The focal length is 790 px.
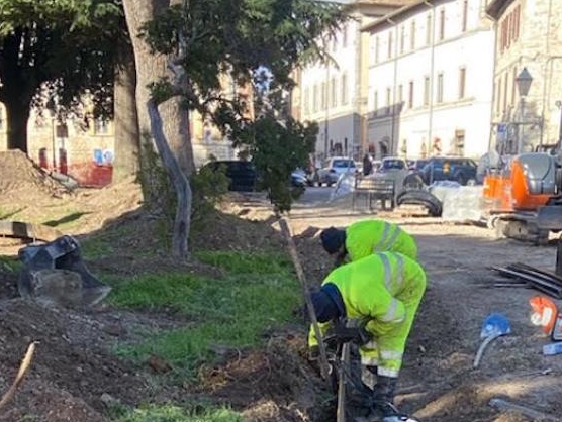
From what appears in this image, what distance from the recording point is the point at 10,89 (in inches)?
966

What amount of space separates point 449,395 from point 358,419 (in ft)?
3.11

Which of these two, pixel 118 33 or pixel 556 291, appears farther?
pixel 118 33

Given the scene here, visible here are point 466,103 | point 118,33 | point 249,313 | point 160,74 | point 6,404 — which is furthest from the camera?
point 466,103

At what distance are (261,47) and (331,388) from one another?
184 inches

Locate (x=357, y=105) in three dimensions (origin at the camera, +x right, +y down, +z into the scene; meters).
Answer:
(5.38, -7.45, 55.04)

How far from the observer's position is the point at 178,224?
33.2ft

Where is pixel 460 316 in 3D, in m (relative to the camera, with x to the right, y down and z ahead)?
(1.99, 1.16, 8.77)

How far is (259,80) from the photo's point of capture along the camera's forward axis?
9518mm

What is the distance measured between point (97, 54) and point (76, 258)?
1599cm

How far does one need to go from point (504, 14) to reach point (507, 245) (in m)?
25.0

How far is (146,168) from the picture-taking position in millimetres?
10817

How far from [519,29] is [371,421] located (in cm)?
3140

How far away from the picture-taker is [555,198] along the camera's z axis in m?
12.2

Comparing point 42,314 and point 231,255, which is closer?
point 42,314

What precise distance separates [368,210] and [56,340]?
1741 cm

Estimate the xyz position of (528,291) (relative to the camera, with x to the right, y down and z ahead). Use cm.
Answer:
(318, 103, 1011)

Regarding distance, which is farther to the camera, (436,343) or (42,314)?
(436,343)

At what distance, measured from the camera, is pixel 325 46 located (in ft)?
64.4

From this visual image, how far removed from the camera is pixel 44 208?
16738mm

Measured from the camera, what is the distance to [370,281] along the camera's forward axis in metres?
5.28

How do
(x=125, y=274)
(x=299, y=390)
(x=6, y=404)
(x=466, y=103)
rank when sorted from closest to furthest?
(x=6, y=404) → (x=299, y=390) → (x=125, y=274) → (x=466, y=103)

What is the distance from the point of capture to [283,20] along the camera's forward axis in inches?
618
